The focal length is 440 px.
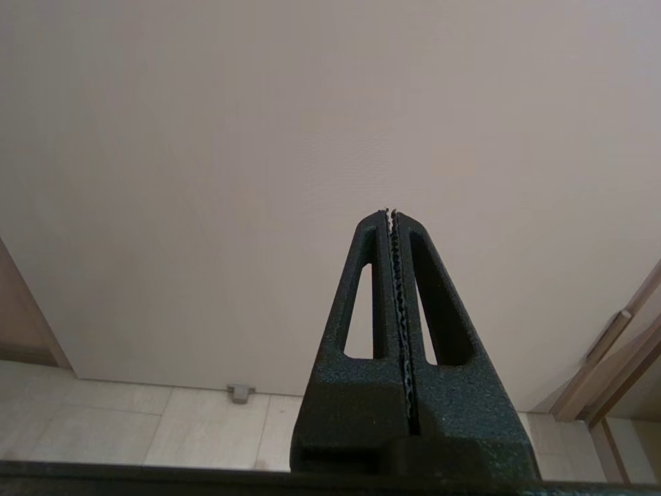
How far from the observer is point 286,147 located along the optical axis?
526 mm

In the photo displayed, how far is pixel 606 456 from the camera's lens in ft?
2.699

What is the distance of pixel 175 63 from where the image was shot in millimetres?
472

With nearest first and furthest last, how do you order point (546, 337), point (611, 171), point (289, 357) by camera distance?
point (611, 171) → point (546, 337) → point (289, 357)

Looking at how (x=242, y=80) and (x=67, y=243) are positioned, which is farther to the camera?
(x=67, y=243)

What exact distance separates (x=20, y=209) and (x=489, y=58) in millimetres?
639

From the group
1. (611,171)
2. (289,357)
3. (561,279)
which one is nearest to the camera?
(611,171)

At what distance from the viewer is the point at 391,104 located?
1.575 ft

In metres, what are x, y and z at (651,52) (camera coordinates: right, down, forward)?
(0.318, -0.194, 0.421)

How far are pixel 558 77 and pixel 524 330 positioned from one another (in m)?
0.418

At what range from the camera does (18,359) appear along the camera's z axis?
3.105 ft

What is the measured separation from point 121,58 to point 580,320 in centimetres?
73.0

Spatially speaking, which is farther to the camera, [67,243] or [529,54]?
[67,243]

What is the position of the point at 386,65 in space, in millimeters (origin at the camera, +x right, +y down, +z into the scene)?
(58, -189, 453)

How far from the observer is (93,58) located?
476mm

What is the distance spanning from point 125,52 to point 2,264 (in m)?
0.470

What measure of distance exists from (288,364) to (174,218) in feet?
1.187

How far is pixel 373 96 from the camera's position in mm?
476

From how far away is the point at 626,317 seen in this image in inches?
26.05

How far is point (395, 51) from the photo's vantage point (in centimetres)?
44.4

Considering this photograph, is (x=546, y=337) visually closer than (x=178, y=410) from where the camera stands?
Yes

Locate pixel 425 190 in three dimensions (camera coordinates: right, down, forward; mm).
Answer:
(119, -72, 549)

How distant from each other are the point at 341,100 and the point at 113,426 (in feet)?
2.534
